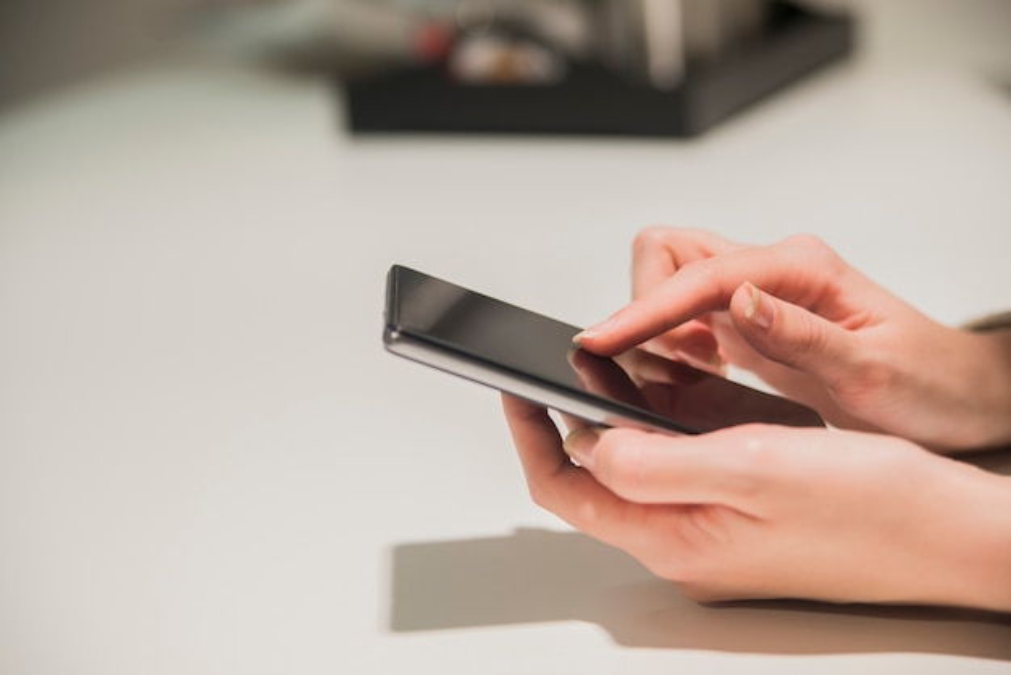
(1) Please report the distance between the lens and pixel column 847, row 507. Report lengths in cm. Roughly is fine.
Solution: 55 centimeters from the camera.
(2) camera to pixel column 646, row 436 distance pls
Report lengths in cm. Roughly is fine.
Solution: 55 centimeters from the camera.
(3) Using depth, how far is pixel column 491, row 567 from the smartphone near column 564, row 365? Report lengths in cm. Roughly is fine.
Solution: Estimated: 9 centimeters.
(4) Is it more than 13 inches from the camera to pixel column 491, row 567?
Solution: Yes.
